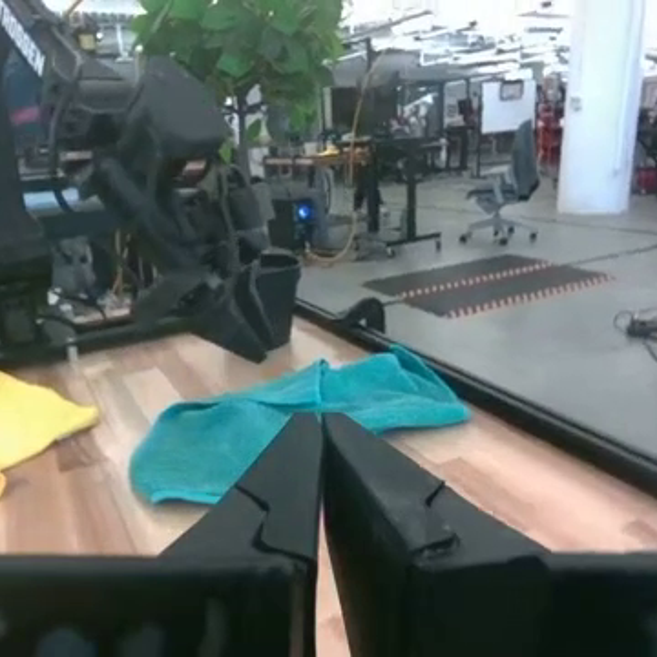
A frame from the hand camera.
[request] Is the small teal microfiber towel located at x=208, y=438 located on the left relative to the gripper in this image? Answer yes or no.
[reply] Yes.
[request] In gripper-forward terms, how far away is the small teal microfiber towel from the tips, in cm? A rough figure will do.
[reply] 32 cm from the fingertips.
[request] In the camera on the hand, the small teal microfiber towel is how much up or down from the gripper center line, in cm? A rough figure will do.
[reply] Should be 19 cm down.
